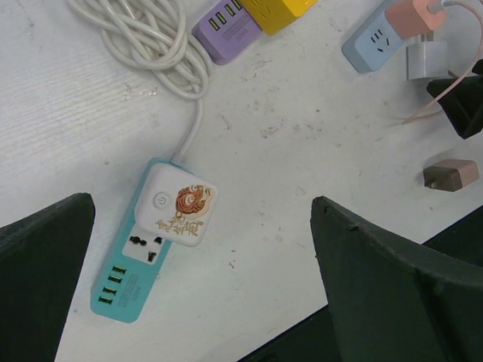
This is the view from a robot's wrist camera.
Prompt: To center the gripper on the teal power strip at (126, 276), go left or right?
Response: left

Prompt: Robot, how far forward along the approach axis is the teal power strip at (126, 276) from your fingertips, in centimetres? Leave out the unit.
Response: 5.5

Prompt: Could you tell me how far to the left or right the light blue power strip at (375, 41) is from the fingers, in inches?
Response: right: 7.2

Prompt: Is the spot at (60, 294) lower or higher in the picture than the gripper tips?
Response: Lower

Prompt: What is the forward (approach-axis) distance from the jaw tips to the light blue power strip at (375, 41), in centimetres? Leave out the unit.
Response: 28.3

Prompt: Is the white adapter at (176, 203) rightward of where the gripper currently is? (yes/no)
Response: No

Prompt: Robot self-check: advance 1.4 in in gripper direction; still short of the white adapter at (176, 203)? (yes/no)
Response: Yes

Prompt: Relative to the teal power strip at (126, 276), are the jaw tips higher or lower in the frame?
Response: Higher

